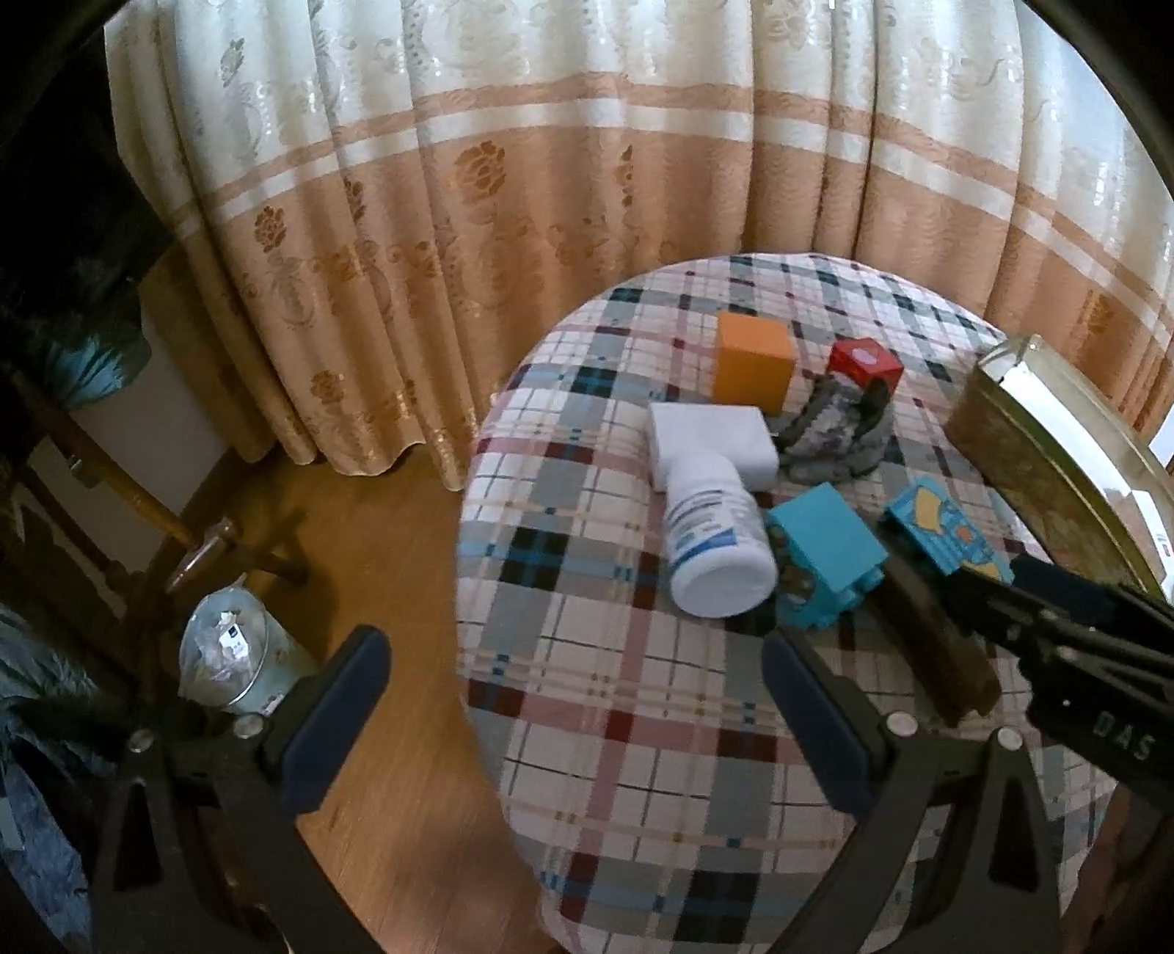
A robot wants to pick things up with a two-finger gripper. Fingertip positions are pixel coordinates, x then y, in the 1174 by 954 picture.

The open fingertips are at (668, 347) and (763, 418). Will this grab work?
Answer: No

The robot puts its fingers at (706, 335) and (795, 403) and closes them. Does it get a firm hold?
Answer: Yes

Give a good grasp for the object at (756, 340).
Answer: [[690, 358], [801, 374]]

